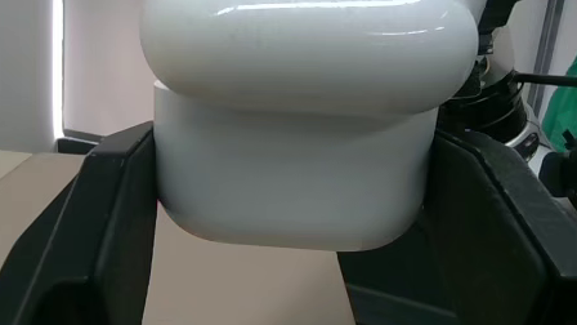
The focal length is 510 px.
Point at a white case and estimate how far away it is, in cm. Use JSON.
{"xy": [304, 103], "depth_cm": 7.7}
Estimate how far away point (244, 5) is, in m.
0.072
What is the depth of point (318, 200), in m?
0.088
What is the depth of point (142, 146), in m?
0.088
